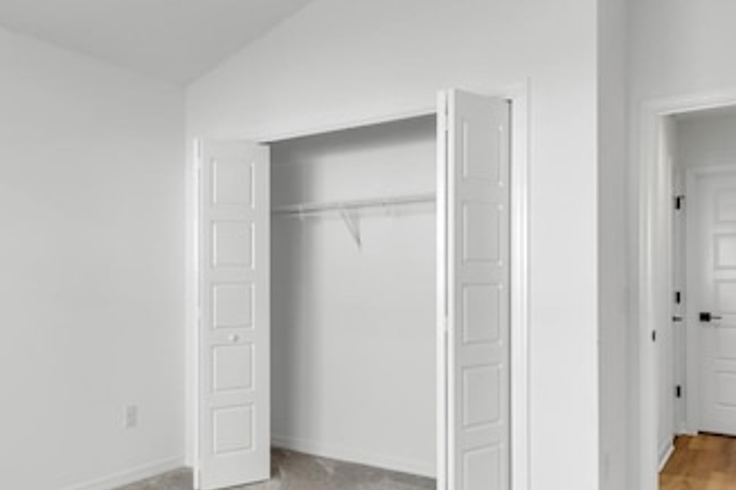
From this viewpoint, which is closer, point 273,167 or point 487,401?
point 487,401

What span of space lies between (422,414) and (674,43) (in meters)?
2.43

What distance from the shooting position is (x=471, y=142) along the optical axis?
10.7ft

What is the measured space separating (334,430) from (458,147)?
240cm

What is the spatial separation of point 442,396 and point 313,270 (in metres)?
1.93

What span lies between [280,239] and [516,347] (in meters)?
2.13

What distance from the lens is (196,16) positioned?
3.87m

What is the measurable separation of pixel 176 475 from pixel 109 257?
141 cm

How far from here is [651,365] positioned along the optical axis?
3929 millimetres

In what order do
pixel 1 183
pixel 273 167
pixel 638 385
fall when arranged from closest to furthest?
1. pixel 1 183
2. pixel 638 385
3. pixel 273 167

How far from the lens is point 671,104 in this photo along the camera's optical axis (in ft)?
12.8

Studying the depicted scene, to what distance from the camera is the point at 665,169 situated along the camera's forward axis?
518 centimetres

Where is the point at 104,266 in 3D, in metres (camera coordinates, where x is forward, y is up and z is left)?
(3.90, -0.12, 1.51)

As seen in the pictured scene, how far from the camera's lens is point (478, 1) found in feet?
11.8

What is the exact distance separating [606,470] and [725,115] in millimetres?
3392

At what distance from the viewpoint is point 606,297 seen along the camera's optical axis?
11.3ft

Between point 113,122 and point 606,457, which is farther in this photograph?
point 113,122

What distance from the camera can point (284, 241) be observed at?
5037mm

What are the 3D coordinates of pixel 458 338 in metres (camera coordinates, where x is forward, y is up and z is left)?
(3.19, -0.41, -0.37)

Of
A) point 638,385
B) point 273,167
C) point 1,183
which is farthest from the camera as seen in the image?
point 273,167

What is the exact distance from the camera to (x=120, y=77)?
4039mm

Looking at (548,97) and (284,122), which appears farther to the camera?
(284,122)

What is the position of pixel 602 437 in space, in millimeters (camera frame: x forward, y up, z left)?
(3312, -840, -985)
